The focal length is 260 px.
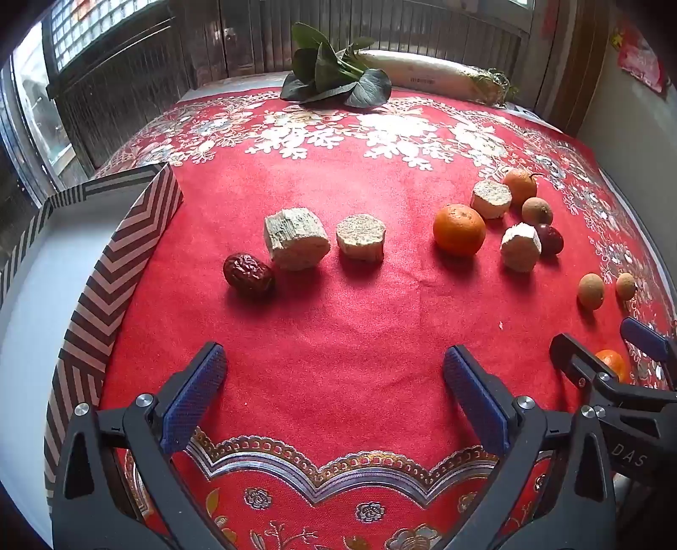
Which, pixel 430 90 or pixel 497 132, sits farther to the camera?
pixel 430 90

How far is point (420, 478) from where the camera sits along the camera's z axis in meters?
0.079

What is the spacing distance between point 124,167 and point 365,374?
34.2cm

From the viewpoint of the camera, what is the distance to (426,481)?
0.078m

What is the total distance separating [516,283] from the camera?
135mm

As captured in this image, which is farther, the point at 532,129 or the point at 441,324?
the point at 532,129

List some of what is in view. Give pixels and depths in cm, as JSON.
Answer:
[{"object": "red date", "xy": [249, 274], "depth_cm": 12.0}, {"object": "mandarin", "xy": [459, 229], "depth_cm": 12.9}, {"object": "chevron-striped box", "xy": [127, 254], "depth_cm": 11.9}, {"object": "red embroidered tablecloth", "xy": [339, 339], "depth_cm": 11.7}, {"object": "long white radish", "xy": [427, 74], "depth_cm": 30.7}]

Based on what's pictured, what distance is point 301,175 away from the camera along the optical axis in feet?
0.614

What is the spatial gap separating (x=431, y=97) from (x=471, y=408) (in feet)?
1.366

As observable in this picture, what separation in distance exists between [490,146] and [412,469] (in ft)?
1.024

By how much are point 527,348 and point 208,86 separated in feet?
2.150

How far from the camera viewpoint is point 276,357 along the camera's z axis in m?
0.112

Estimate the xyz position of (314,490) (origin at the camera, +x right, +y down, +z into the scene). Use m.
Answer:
(-0.008, 0.085, 0.078)

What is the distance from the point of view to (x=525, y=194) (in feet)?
0.529

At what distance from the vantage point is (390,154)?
8.12 inches

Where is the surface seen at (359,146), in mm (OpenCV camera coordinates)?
(21, -116, 213)

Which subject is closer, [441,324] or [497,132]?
[441,324]

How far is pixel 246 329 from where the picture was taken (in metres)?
0.119
